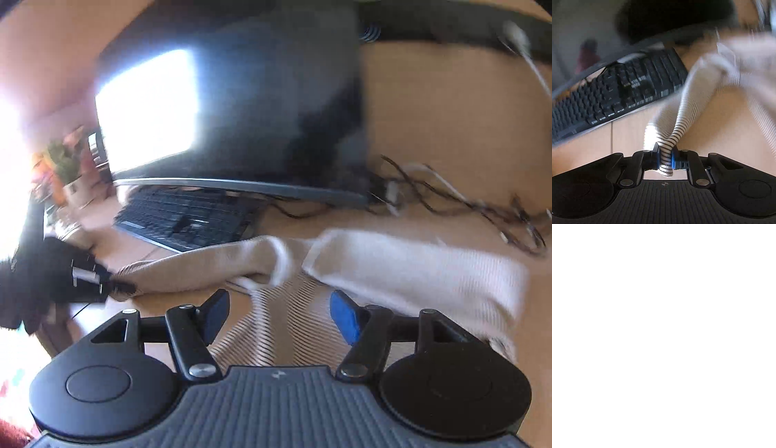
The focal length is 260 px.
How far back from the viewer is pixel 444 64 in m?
0.297

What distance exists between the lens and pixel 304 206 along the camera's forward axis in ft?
1.609

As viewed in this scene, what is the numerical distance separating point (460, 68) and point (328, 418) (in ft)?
1.623

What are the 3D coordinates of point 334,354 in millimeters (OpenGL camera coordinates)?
(46, -111, -217)

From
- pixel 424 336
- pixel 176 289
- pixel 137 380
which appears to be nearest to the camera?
pixel 137 380

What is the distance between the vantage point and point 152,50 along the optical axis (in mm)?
341

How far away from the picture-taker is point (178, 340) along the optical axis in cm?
6.9

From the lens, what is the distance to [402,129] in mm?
407

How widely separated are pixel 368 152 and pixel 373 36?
0.265m

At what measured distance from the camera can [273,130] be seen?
1.041 feet

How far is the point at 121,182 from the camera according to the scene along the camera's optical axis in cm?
59.2

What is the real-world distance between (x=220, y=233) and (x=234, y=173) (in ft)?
0.314

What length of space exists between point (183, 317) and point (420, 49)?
1.612ft

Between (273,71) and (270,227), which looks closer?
(273,71)

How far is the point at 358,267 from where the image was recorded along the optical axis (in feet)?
0.925

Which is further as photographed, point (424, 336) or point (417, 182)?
point (417, 182)

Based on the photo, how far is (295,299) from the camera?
0.895 feet

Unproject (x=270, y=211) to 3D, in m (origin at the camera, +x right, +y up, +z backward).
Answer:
(-0.026, 0.047, -0.496)

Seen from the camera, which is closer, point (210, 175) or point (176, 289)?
point (176, 289)

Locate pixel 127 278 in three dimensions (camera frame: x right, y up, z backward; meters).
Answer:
(-0.222, -0.061, -0.313)

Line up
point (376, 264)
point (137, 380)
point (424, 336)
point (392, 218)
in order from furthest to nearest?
point (392, 218)
point (376, 264)
point (424, 336)
point (137, 380)

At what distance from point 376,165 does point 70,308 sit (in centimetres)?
63.6

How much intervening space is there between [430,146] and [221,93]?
369 millimetres
